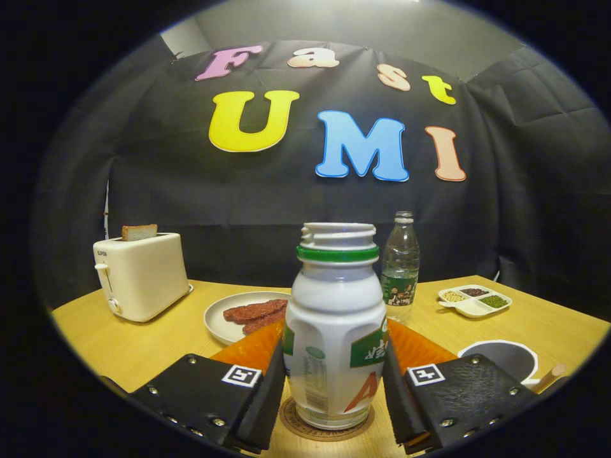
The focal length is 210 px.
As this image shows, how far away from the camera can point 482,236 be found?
702 millimetres

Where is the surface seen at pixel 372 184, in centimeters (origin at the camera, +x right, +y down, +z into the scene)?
(22.3, -17.8, 66.9)

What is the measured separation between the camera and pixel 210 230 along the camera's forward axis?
613 mm

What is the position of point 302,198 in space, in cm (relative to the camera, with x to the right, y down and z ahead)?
(-1.1, -10.8, 64.3)

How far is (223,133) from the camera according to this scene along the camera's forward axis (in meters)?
0.605

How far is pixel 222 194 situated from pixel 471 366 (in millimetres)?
684

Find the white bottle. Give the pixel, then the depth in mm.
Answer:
(335,325), 84 mm

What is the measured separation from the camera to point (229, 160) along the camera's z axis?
614 millimetres

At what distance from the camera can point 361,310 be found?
88 millimetres

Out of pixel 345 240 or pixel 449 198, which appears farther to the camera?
pixel 449 198

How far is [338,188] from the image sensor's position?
65.6cm

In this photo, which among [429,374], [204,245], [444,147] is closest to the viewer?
[429,374]

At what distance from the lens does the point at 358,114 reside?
661 mm

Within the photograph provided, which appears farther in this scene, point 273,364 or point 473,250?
point 473,250

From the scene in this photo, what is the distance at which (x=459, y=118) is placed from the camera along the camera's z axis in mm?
701

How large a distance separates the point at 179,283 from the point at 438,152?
1022 millimetres

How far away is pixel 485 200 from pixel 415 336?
0.993m

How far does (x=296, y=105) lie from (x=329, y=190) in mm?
392

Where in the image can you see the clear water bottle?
[400,266]
